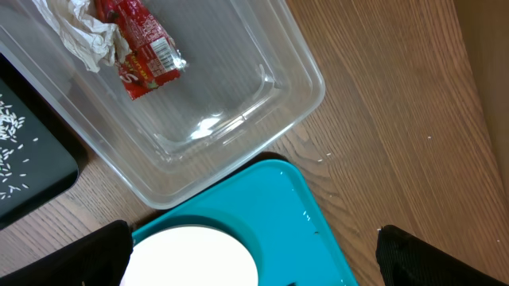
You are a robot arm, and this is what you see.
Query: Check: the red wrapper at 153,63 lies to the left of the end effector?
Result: Yep.
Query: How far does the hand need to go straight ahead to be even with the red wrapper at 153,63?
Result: 20.4 centimetres.
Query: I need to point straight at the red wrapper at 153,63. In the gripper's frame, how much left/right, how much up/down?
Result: Left 10.6 centimetres, up 3.0 centimetres.
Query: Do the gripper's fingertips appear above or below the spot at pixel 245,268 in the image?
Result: Above.
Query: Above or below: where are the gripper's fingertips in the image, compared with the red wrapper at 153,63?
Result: Below.
